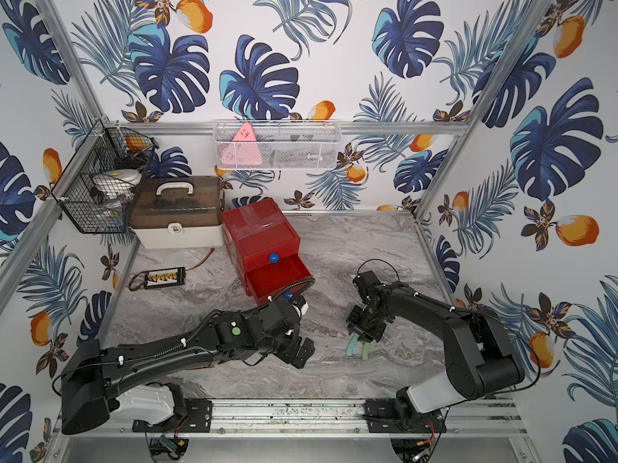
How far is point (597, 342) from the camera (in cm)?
57.8
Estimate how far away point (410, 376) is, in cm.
83.2
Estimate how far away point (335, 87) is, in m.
0.871
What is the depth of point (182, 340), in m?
0.469
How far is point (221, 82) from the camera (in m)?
0.855
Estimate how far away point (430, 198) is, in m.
1.163
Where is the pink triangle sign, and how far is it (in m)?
(246, 135), 0.901 m
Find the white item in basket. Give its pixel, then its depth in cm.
(120, 184), 81.7 cm
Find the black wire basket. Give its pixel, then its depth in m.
(98, 193), 0.862 m
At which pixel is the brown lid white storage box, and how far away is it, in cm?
(165, 213), 98.9 cm
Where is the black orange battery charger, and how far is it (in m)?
(164, 277), 1.012 m
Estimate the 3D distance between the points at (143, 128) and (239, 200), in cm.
45.2
